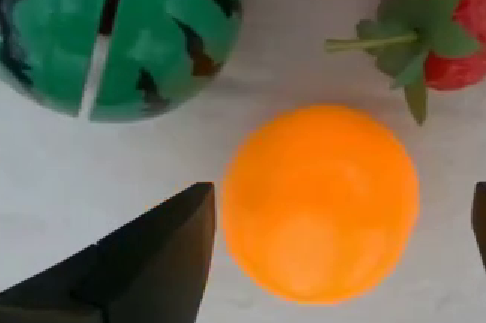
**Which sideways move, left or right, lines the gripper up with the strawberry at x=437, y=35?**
Right

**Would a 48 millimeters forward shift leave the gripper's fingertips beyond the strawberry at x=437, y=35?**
Yep

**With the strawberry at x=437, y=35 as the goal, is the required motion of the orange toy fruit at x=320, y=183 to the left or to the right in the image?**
Right

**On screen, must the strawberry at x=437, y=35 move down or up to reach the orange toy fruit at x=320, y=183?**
Down

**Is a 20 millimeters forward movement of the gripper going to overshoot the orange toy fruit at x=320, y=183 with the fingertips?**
Yep

